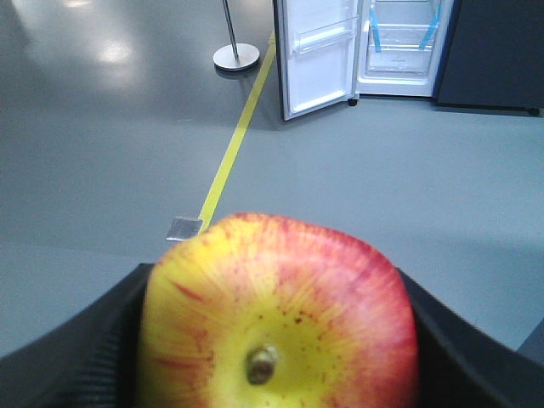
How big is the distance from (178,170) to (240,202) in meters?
0.36

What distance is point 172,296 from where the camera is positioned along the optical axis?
9.0 cm

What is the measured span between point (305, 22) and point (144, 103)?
40.72 inches

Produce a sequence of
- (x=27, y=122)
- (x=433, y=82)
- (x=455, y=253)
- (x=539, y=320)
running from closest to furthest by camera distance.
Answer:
(x=539, y=320) < (x=455, y=253) < (x=433, y=82) < (x=27, y=122)

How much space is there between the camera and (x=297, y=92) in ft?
6.09

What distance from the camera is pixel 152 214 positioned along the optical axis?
1.68 metres

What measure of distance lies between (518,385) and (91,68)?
286.4 cm

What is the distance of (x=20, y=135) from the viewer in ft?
7.09

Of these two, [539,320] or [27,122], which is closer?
[539,320]

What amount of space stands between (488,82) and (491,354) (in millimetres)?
2039

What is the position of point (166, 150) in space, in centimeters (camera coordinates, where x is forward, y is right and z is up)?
(196.1, -48.6, 19.0)

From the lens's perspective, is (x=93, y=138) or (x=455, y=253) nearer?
(x=455, y=253)

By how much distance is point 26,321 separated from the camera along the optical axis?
1.40m

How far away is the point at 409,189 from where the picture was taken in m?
1.65

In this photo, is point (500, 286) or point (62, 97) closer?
point (500, 286)

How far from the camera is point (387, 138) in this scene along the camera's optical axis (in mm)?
1864

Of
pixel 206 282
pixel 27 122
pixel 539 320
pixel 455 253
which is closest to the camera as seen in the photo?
pixel 206 282

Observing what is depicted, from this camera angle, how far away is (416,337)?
9.1 cm

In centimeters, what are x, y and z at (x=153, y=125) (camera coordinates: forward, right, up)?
(210.4, -58.4, 32.8)

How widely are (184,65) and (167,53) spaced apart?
0.22 metres

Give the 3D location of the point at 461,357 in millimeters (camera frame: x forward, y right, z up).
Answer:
(75, 34, -30)

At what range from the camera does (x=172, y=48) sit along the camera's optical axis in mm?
2670

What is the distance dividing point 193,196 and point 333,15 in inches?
36.35
